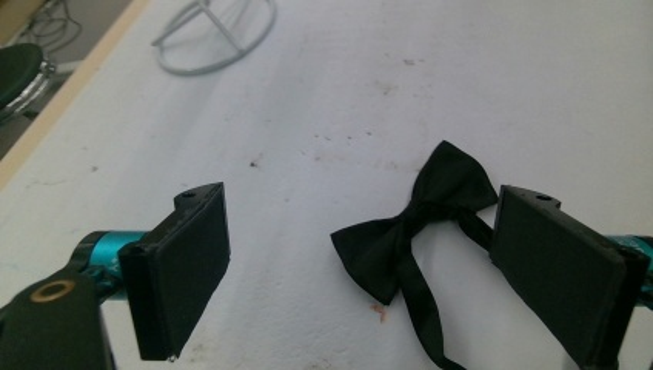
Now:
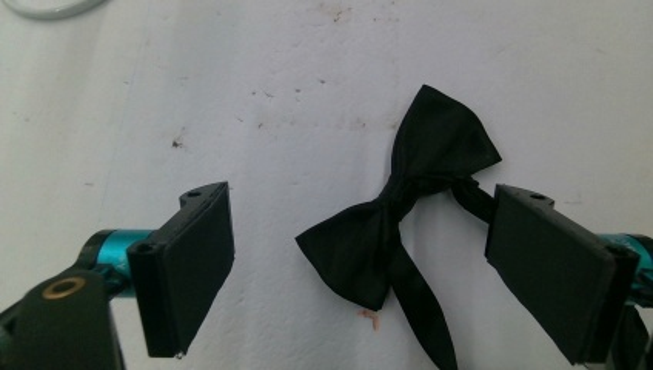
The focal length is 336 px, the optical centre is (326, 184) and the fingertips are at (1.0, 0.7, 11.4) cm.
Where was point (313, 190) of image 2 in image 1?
[349, 208]
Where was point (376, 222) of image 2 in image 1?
[393, 233]
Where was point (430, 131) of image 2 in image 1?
[444, 173]
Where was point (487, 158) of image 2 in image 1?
[488, 198]
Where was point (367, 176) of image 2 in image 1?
[392, 203]
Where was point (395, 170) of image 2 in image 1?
[413, 197]
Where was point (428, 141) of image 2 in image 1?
[442, 179]
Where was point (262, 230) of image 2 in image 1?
[305, 233]
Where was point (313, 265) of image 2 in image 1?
[340, 258]
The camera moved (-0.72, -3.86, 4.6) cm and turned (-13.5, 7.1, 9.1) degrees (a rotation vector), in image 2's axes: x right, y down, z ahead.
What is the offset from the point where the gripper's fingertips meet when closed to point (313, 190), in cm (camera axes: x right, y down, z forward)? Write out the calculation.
In image 1: (349, 208)
Lens distortion: small
Corrected for the turn = (349, 208) rotated by (13.5, -7.1, -9.1) degrees = (304, 128)
Shift in y = 128 − 190 = -62 px
Pixels from centre = 128 − 184 = -56 px
Depth = (focal length × move down − pixels from centre × move ahead) ÷ shift = (336 × (-3.86) − (-56) × 4.6) ÷ (-62) = (-1296.96 − (-257.6)) ÷ (-62) = -1039.36 ÷ (-62) = 16.8 cm
Right of the camera = (x − centre x) × depth ÷ focal length = (313 − 326) × 16.8 ÷ 336 = -0.7 cm
Down from the camera = (y − centre y) × depth ÷ focal length = (190 − 184) × 16.8 ÷ 336 = 0.3 cm
From the fingertips = (right, down, depth) − fingertips = (-0.7, 0.3, 16.8) − (1.0, 0.7, 11.4) = (-1.7, -0.4, 5.4) cm
Is that point where the fingertips would close? no
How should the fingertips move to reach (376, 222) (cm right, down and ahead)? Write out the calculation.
In image 1: (393, 233)
Lens distortion: small
Corrected for the turn = (393, 233) rotated by (13.5, -7.1, -9.1) degrees = (351, 146)
Shift in y = 146 − 222 = -76 px
Pixels from centre = 146 − 184 = -38 px
Depth = (focal length × move down − pixels from centre × move ahead) ÷ shift = (336 × (-3.86) − (-38) × 4.6) ÷ (-76) = (-1296.96 − (-174.8)) ÷ (-76) = -1122.16 ÷ (-76) = 14.8 cm
Right of the camera = (x − centre x) × depth ÷ focal length = (376 − 326) × 14.8 ÷ 336 = 2.2 cm
Down from the camera = (y − centre y) × depth ÷ focal length = (222 − 184) × 14.8 ÷ 336 = 1.7 cm
From the fingertips = (right, down, depth) − fingertips = (2.2, 1.7, 14.8) − (1.0, 0.7, 11.4) = (1.2, 1.0, 3.4) cm
Is that point where the fingertips would close? no
